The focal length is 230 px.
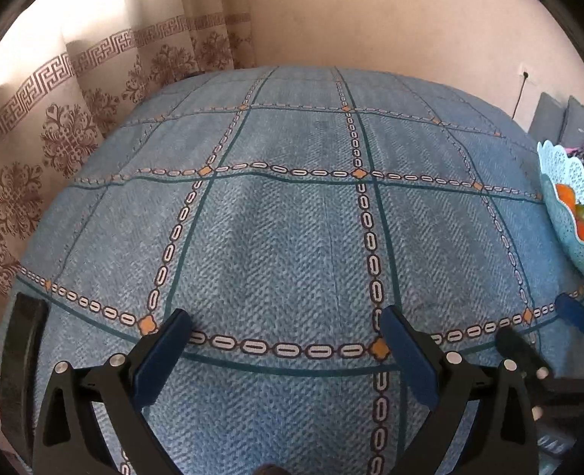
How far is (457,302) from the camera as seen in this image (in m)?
0.11

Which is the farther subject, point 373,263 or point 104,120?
point 104,120

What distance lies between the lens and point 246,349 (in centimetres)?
10.3

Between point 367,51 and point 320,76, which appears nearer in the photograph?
point 320,76

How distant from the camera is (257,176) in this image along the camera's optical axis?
0.17m

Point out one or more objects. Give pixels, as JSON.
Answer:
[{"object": "patterned curtain", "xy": [60, 117]}, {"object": "beige wall", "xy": [402, 31]}]

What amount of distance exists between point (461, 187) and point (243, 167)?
194 mm

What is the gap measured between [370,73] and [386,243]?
439 mm

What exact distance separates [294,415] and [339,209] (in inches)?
4.97

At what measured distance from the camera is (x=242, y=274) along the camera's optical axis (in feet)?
0.42

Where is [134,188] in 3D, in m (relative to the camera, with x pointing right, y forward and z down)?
(-0.143, 0.174, -0.046)

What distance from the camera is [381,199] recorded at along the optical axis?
158 mm

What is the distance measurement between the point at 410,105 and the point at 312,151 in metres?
0.21

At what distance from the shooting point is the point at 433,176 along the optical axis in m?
0.17

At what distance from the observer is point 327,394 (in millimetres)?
90

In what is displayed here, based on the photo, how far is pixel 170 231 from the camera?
145 millimetres

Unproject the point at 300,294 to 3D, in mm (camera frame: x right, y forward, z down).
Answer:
(4, 121, 30)

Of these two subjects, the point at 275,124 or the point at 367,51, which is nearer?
the point at 275,124
